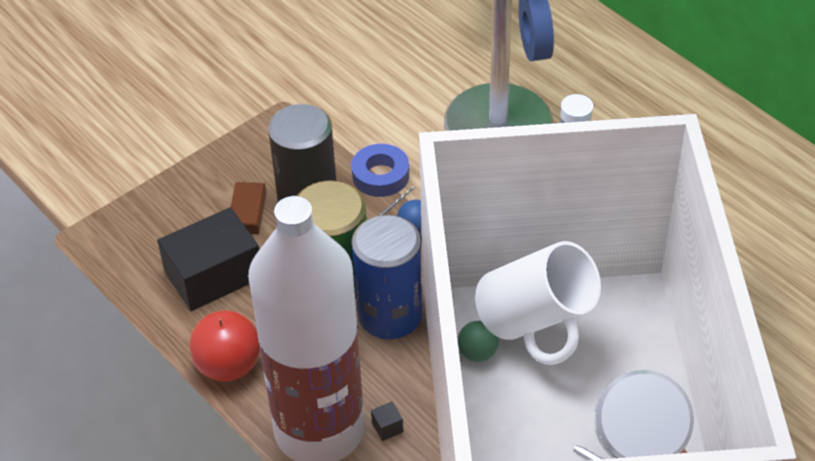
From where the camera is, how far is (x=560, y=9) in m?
1.83

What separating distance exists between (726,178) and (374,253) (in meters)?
0.45

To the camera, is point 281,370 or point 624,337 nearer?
point 281,370

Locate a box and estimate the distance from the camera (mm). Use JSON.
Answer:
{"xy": [209, 257], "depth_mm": 1502}

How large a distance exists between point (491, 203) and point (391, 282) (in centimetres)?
12.5

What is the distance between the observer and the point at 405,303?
4.770ft

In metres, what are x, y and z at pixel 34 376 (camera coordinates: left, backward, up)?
(0.647, -2.564, -0.254)

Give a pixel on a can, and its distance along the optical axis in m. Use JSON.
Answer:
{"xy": [387, 277], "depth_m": 1.416}

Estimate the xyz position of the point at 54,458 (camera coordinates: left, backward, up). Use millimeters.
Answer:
(585, -2453, -378)

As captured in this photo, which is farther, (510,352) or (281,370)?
(510,352)

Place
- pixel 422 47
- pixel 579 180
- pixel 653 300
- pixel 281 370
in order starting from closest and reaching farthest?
pixel 281 370, pixel 579 180, pixel 653 300, pixel 422 47

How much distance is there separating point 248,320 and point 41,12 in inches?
24.17

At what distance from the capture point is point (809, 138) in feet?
5.46

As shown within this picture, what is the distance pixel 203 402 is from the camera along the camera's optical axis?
2520 millimetres

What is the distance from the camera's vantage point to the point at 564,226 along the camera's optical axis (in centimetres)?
147.4

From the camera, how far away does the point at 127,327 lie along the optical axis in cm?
263.2

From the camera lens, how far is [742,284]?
124.9 centimetres

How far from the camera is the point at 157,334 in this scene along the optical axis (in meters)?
1.51

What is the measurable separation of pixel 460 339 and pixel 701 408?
0.785 feet
